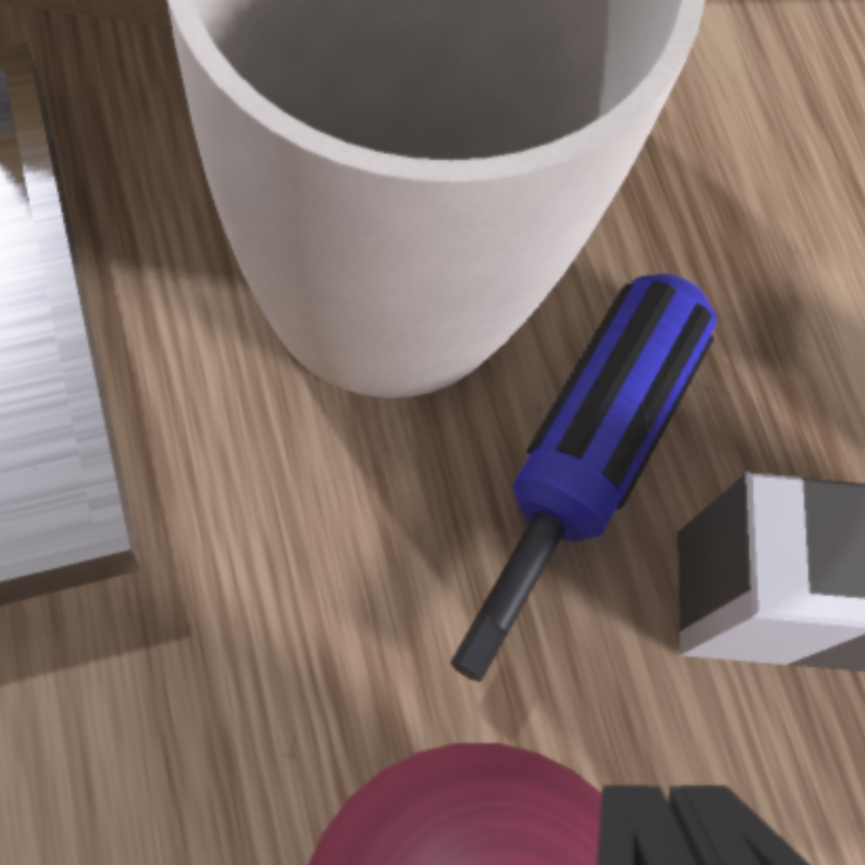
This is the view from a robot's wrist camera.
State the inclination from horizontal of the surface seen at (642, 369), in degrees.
about 7 degrees

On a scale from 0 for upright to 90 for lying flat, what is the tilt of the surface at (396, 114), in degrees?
about 9 degrees

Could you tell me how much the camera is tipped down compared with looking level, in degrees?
about 69 degrees

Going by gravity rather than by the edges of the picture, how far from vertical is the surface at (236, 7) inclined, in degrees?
about 3 degrees

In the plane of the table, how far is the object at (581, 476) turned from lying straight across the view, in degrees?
about 60 degrees

